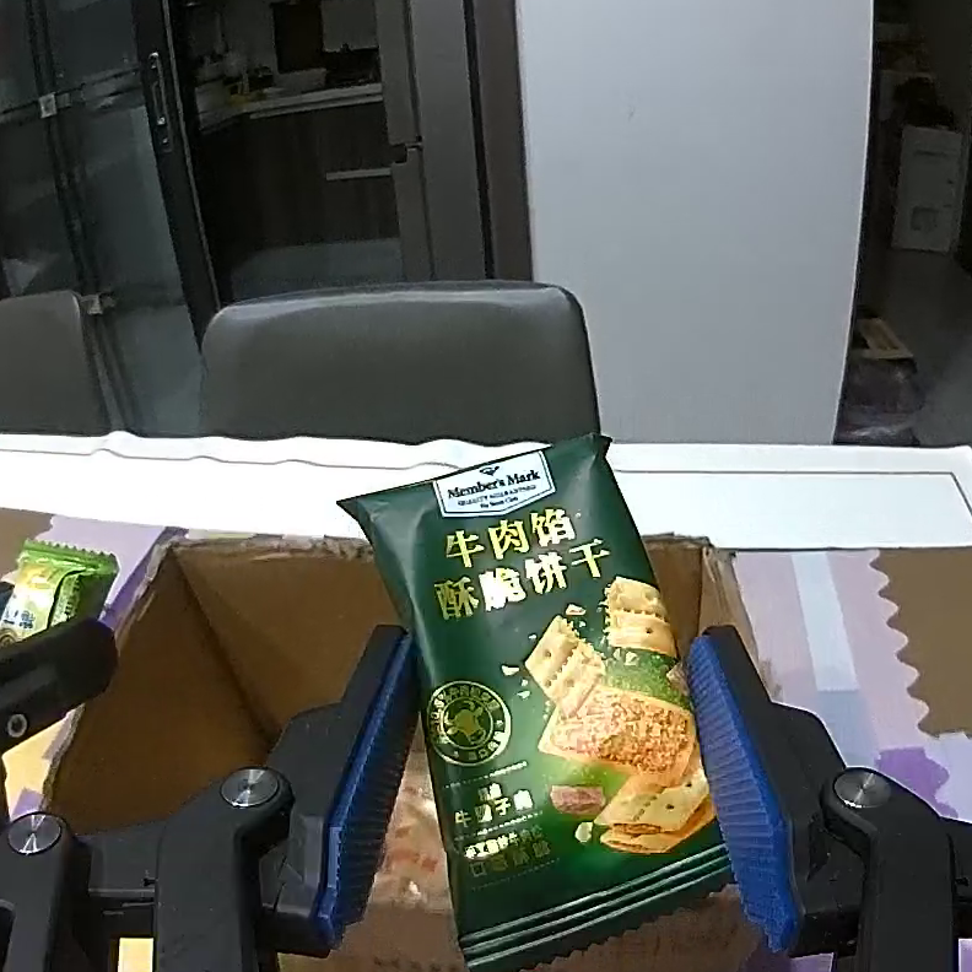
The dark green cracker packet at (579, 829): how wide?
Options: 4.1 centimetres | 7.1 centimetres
4.1 centimetres

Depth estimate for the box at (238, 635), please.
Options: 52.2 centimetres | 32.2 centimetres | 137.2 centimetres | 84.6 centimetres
32.2 centimetres

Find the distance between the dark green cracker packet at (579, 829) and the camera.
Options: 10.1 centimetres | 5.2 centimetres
10.1 centimetres

